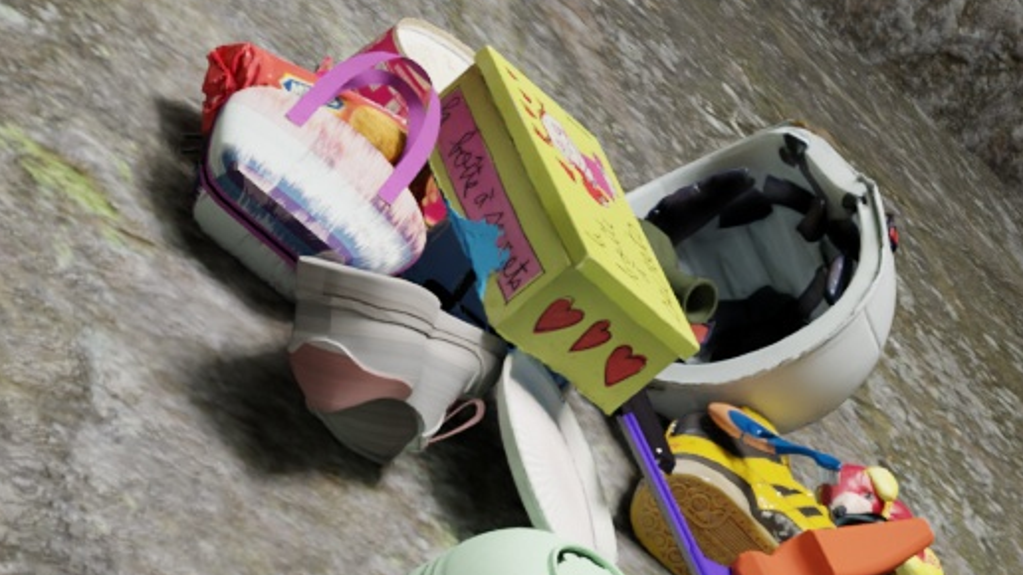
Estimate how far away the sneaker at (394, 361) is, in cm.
100.6
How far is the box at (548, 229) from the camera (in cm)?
112.9
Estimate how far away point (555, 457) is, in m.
1.066
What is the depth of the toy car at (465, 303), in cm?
120.7
